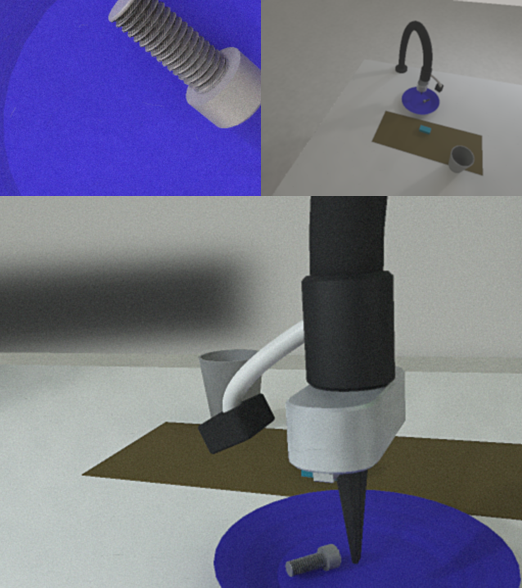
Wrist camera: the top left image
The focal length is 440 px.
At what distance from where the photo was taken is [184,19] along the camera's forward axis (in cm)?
11.5

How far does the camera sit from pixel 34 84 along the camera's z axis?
12.4 centimetres

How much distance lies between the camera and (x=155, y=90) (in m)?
0.125

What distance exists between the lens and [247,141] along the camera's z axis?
13.4cm

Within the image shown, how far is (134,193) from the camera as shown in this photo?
14.3cm

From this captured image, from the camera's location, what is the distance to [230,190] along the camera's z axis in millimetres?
144

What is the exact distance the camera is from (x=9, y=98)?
0.412ft

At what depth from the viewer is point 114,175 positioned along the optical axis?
5.50 inches

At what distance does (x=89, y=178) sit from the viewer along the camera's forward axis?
0.140 meters
